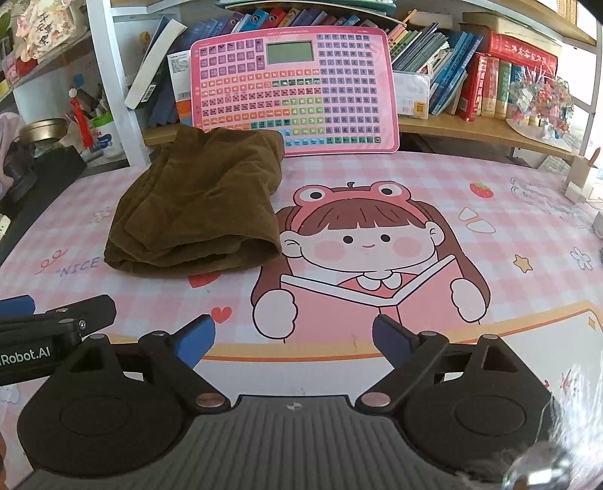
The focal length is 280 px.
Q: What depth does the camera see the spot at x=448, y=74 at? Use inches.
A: 15.1 inches
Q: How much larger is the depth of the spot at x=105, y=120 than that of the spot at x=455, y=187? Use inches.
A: 5.1 inches
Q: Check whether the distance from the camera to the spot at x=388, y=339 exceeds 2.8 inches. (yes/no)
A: Yes
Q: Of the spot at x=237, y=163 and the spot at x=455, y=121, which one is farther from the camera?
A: The spot at x=455, y=121
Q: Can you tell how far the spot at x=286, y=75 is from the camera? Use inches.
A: 14.3 inches
